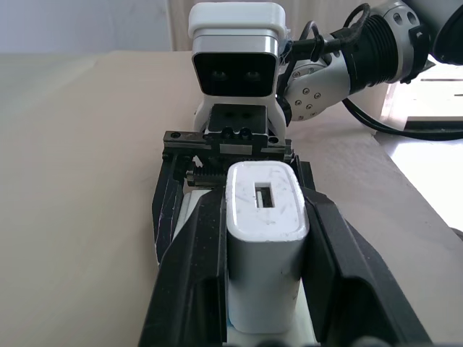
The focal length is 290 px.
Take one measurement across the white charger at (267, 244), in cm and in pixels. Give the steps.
Actual size ~ 5.7 cm
Opposite edges: (266, 161), (270, 332)
Size in pixels = sqrt((270 - 266)**2 + (332 - 161)**2) = 171 px
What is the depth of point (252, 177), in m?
0.093
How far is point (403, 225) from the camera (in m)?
0.202
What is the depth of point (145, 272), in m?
0.170
